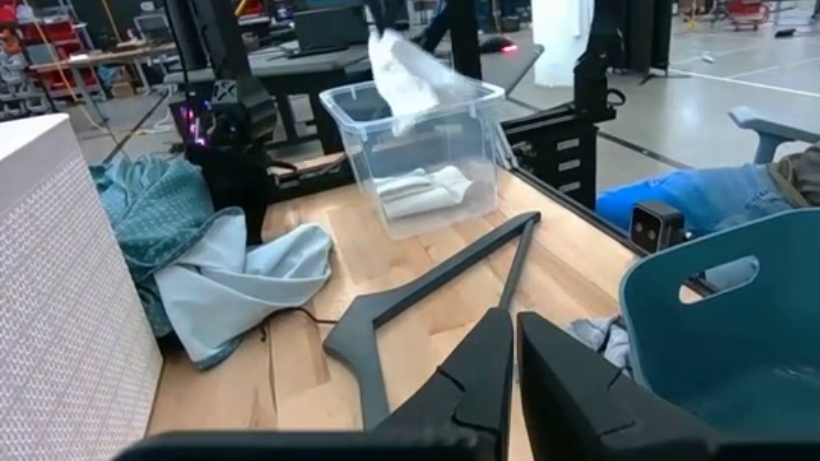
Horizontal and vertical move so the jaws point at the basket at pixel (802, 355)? Right: 23.2 centimetres, down: 14.1 centimetres
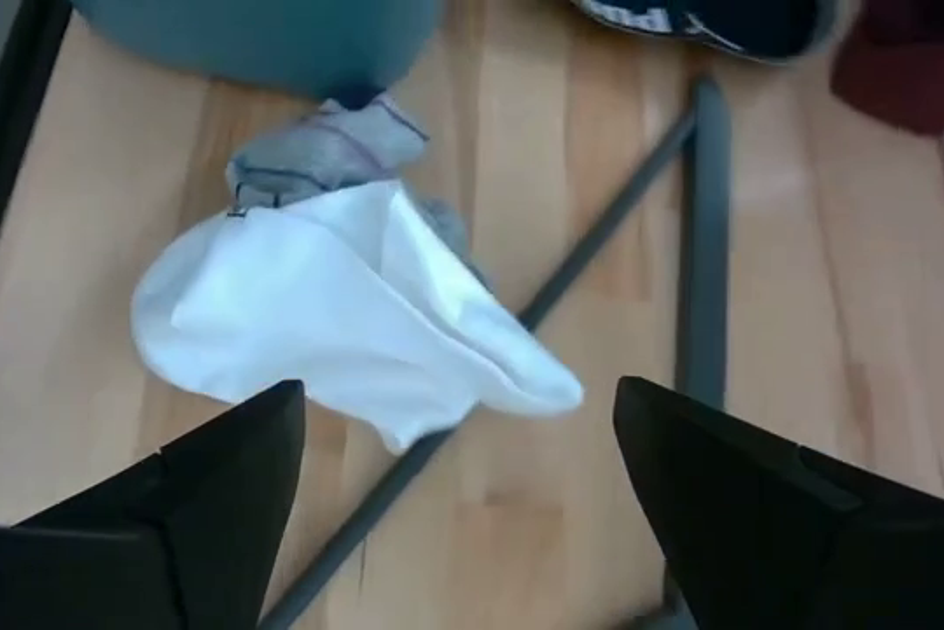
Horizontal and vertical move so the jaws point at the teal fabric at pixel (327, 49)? Left: 4.7 centimetres, up: 7.5 centimetres
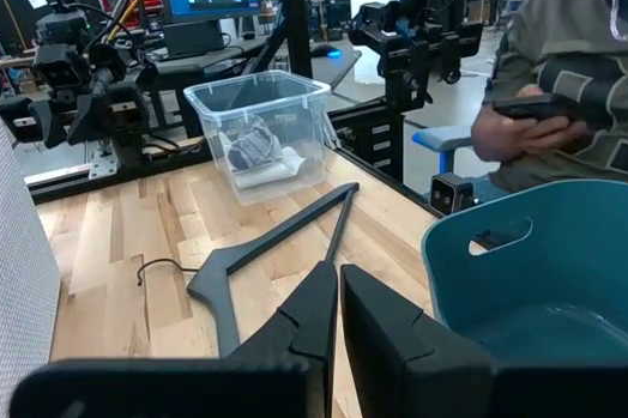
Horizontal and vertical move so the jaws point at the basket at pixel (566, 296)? Right: 23.2 centimetres, down: 13.9 centimetres
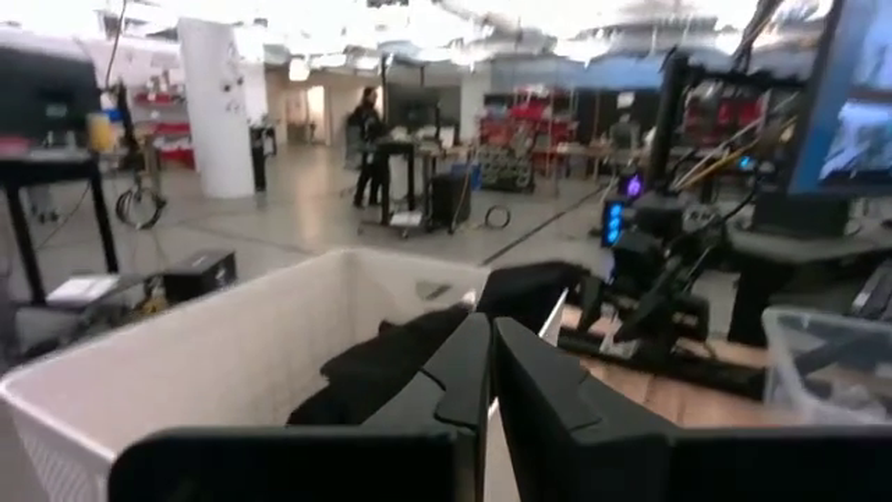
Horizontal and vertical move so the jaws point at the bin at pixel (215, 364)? Left: 23.9 centimetres, down: 19.4 centimetres
